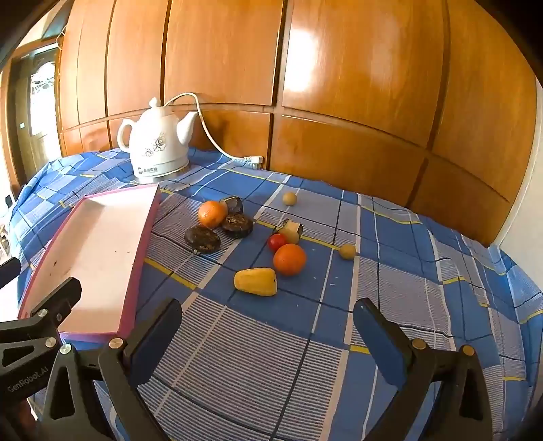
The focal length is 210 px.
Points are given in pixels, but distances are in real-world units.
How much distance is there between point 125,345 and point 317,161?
0.512 metres

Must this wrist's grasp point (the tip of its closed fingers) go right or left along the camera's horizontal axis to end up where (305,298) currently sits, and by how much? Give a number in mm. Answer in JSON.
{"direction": "right", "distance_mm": 44}

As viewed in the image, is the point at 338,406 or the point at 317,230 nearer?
the point at 338,406

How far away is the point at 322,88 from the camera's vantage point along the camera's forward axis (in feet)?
1.173

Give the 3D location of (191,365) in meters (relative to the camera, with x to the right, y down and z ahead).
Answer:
(-0.074, 0.125, 0.166)

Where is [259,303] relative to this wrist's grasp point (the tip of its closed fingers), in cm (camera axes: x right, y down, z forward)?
(-1.0, 3.8, 9.8)

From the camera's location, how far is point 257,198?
37.7 cm

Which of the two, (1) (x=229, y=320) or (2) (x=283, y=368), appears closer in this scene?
(2) (x=283, y=368)

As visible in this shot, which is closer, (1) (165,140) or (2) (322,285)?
(2) (322,285)

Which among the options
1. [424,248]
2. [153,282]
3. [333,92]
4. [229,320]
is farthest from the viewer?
[333,92]

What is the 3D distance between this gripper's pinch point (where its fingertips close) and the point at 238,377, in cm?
10.6

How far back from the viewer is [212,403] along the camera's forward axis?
0.141 meters

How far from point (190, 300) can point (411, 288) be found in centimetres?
29.4

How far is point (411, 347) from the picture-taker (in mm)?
60

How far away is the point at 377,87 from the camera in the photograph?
308 mm

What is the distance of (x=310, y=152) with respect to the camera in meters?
0.473

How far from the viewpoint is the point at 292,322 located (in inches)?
8.31

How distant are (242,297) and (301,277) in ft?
0.253

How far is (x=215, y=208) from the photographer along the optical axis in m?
0.298

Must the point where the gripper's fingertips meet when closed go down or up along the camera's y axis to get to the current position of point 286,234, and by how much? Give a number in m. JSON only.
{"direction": "up", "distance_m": 0.040}

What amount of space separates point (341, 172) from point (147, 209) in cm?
44.3

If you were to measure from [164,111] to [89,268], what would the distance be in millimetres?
363

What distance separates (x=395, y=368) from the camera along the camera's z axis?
0.195 ft

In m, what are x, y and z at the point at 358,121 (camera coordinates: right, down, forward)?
(0.201, -0.255, 0.378)

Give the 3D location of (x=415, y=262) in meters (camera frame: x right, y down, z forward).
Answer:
(0.239, 0.040, 0.273)

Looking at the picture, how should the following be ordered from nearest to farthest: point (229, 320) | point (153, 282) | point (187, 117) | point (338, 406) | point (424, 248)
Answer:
point (338, 406)
point (229, 320)
point (153, 282)
point (424, 248)
point (187, 117)

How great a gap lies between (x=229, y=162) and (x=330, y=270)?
370 mm
